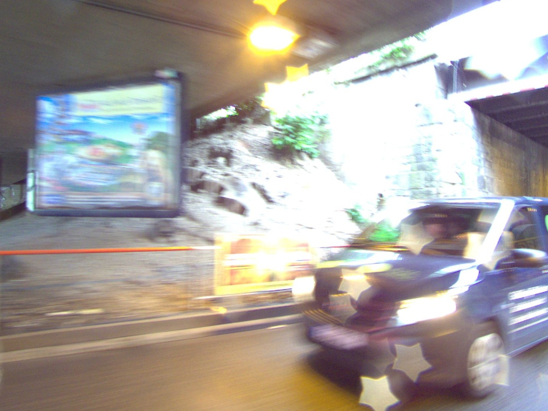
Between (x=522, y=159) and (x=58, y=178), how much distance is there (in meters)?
14.9

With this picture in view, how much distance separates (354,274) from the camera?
380cm

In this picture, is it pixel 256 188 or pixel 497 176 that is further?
pixel 497 176

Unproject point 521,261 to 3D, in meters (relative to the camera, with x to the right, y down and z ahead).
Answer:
(2.34, 0.52, 3.91)

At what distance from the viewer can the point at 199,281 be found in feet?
21.5

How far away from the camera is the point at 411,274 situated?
11.9ft

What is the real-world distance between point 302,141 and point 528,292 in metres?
8.73

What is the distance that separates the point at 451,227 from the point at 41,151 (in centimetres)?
862

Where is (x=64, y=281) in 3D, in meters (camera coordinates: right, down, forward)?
(-3.35, 1.18, 5.92)

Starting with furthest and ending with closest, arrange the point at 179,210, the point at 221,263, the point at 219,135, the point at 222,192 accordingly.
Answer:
the point at 219,135 > the point at 222,192 > the point at 179,210 > the point at 221,263

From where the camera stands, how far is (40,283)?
5818mm

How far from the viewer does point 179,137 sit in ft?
25.5

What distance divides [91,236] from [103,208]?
2.07 feet

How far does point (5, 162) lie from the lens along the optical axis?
2303cm

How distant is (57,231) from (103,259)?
259 cm

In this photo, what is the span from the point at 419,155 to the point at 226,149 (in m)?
5.74

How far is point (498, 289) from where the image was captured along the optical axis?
152 inches

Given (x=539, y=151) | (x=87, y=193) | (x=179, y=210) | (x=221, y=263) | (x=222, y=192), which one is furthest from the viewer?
(x=539, y=151)

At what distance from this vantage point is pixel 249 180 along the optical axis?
10.8 m

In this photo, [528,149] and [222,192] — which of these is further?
[528,149]

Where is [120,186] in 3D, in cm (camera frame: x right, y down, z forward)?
(-333, -39, 814)

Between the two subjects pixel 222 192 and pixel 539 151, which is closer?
pixel 222 192

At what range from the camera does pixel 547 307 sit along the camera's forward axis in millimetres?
4539
